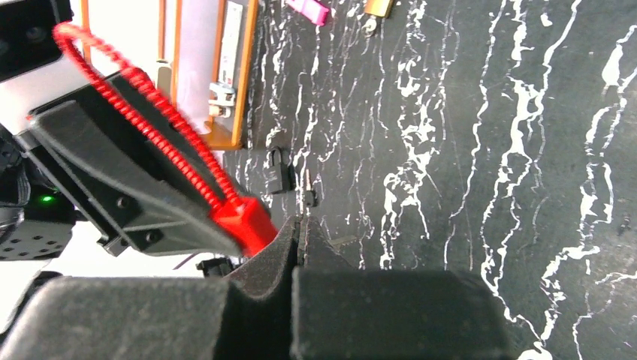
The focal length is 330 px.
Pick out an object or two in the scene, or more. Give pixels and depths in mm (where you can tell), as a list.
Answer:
- brass padlock (378, 6)
- key (310, 199): 540 mm

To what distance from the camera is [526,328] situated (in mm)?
287

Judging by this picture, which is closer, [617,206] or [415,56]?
[617,206]

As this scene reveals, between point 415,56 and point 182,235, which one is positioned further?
point 415,56

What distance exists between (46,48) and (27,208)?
5.50 inches

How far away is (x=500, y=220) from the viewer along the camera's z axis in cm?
30.0

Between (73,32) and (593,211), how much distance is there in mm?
343

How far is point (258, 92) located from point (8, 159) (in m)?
0.49

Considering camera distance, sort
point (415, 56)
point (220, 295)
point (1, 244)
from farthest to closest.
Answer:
point (415, 56)
point (1, 244)
point (220, 295)

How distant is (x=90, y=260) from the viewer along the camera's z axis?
0.78 meters

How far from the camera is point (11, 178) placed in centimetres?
23.9

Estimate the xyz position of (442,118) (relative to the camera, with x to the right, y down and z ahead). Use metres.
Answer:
(0.129, -0.068, 0.342)

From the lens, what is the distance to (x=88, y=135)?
16.6 cm

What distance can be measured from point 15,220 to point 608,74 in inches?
17.96

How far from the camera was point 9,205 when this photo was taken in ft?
0.79

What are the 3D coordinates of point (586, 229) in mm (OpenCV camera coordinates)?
(207, 35, 249)

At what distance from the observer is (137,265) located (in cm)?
85.2

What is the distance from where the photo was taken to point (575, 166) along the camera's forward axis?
25.3 centimetres
